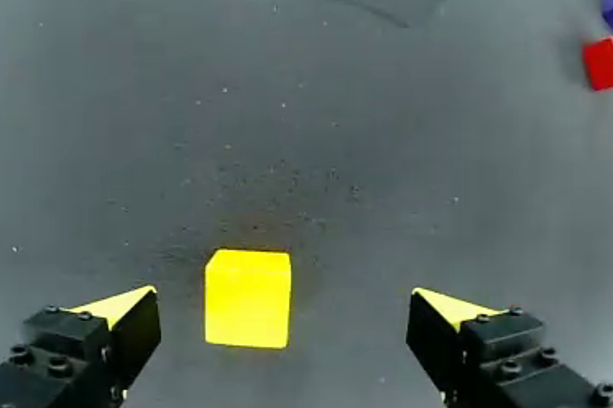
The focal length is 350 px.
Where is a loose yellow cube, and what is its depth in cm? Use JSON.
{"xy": [245, 298], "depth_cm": 11.2}
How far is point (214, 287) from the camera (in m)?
0.112
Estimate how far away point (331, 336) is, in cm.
14.2
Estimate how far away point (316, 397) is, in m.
0.140
